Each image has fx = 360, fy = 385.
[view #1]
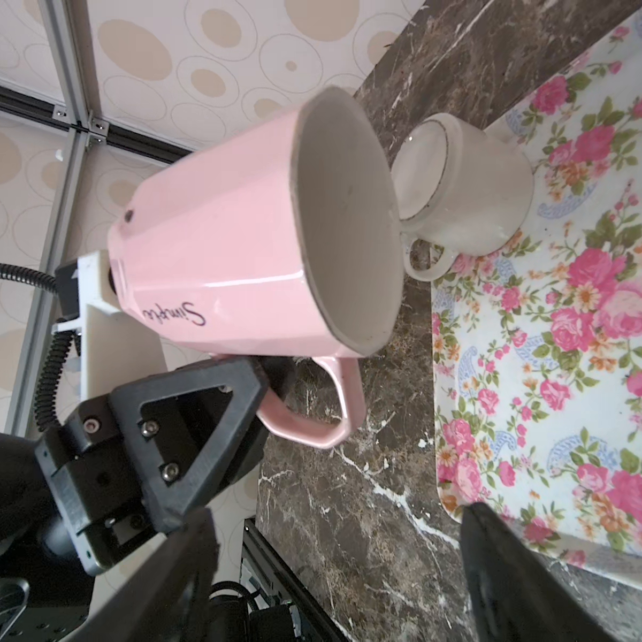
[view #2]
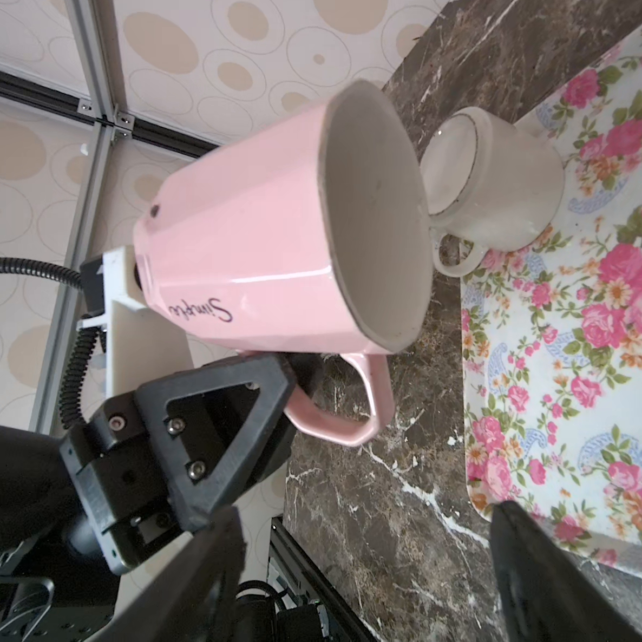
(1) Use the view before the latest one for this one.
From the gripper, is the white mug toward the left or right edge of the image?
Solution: right
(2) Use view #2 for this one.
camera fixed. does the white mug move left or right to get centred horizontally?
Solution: left
